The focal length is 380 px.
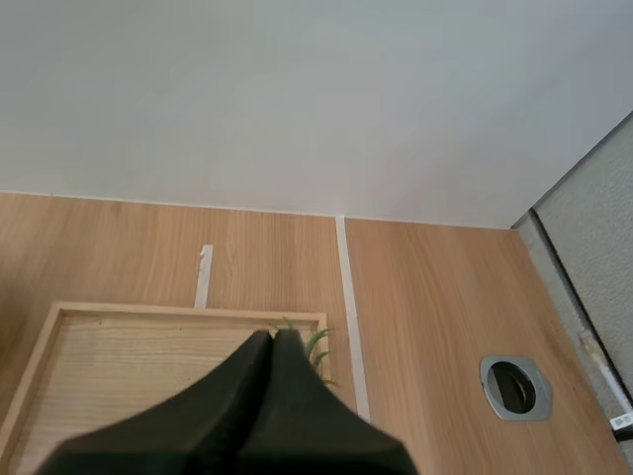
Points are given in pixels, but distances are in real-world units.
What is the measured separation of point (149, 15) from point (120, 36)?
0.107 ft

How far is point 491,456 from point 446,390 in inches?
2.74

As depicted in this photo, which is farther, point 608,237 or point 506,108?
point 608,237

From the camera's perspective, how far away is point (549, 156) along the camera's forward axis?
1.439 feet

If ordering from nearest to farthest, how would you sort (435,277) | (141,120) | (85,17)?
(85,17)
(141,120)
(435,277)

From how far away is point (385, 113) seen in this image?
0.372m

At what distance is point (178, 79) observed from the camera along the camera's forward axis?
330mm

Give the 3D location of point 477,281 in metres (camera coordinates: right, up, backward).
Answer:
(0.203, -0.051, -0.490)

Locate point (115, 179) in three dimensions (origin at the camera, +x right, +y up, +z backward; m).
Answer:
(-0.232, 0.070, -0.433)

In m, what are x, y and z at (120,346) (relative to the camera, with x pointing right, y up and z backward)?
(-0.186, -0.099, -0.356)

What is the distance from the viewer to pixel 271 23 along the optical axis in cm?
29.1

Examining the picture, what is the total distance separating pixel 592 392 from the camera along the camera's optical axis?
0.428 m

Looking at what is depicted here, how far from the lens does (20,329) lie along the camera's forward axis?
1.173 ft

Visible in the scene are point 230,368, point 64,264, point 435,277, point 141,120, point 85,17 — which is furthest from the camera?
point 435,277

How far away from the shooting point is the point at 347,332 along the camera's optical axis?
0.417 metres

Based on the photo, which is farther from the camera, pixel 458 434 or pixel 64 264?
pixel 64 264

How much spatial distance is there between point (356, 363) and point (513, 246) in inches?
11.85

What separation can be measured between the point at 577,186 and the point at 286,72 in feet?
1.242

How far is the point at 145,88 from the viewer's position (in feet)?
1.103

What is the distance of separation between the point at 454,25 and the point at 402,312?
0.956ft

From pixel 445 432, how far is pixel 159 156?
406mm

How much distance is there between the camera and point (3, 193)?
0.441 m

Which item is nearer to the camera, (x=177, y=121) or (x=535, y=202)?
(x=177, y=121)
